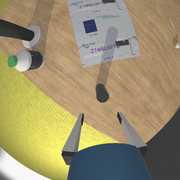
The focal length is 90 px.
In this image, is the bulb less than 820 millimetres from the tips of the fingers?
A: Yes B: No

A

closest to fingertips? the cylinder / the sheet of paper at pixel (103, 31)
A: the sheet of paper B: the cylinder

B

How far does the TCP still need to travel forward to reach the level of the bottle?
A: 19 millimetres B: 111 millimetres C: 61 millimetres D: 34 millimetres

C

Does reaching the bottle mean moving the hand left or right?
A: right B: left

B

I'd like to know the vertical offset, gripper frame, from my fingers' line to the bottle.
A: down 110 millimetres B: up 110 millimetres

B

